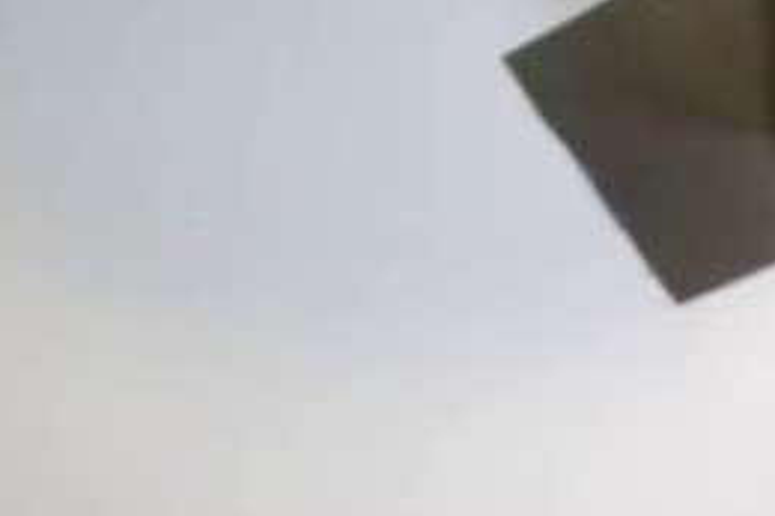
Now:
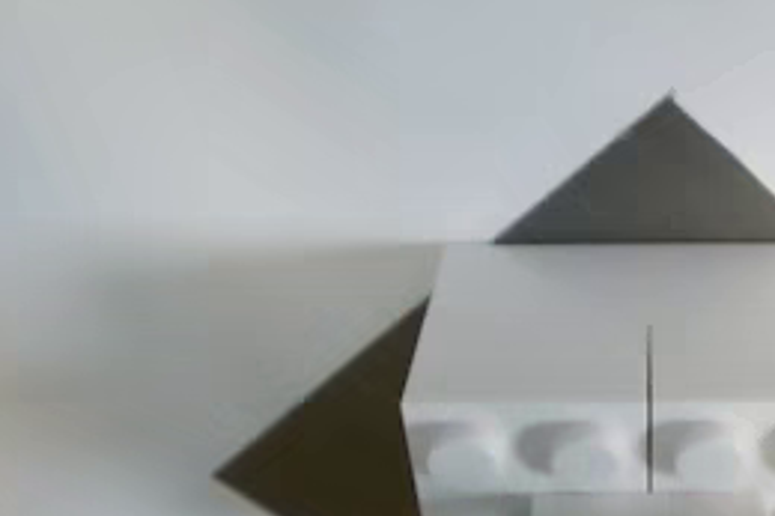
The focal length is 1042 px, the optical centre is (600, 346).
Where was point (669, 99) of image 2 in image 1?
out of view
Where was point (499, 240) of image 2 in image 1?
out of view
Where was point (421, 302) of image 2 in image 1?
out of view
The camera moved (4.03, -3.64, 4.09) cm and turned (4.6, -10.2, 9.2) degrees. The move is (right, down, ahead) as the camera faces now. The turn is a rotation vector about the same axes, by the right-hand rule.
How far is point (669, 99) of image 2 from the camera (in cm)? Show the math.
Match in image 1: out of view, so can't triangulate
Estimated depth ≈ 7.2 cm
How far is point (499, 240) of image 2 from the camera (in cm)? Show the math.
Match in image 1: out of view, so can't triangulate
Estimated depth ≈ 7.8 cm
